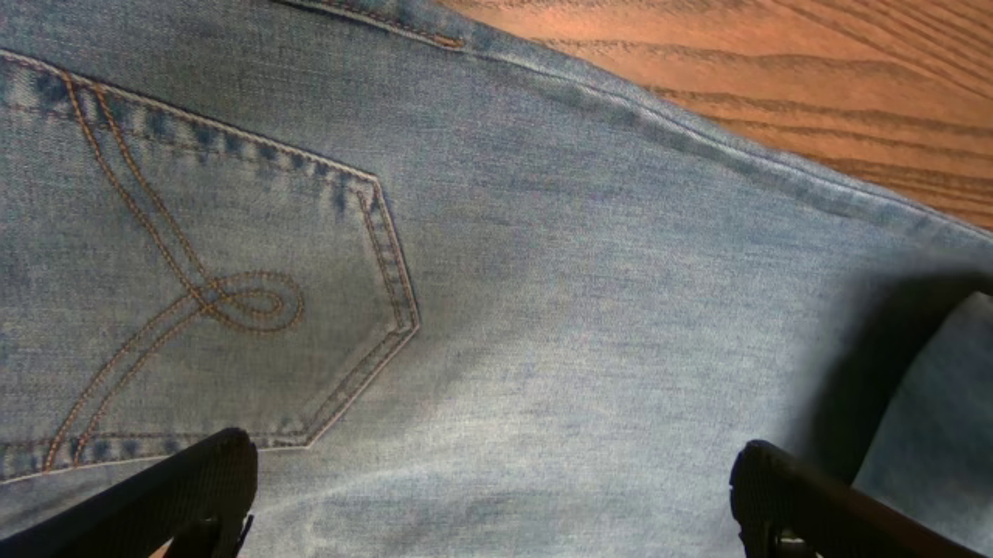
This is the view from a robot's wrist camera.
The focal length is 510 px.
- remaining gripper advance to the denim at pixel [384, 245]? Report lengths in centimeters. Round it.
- around 11 centimeters
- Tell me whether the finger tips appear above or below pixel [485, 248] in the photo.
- below
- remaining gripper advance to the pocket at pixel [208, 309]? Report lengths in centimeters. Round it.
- around 9 centimeters
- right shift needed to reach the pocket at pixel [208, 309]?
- no
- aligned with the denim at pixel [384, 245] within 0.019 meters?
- no
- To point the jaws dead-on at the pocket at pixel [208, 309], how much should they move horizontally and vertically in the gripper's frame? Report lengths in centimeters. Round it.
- left by 11 centimeters and down by 2 centimeters
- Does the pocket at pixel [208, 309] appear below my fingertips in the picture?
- no
